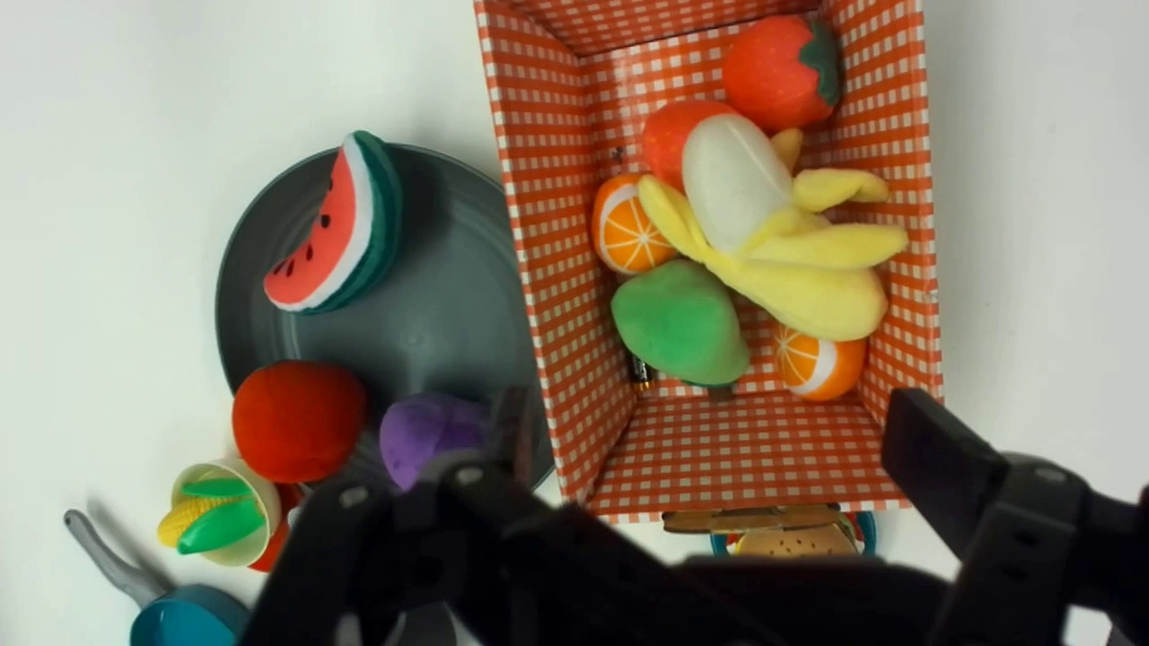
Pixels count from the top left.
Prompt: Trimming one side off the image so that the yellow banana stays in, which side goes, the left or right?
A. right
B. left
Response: B

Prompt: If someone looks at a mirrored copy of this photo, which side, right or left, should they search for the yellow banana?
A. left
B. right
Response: A

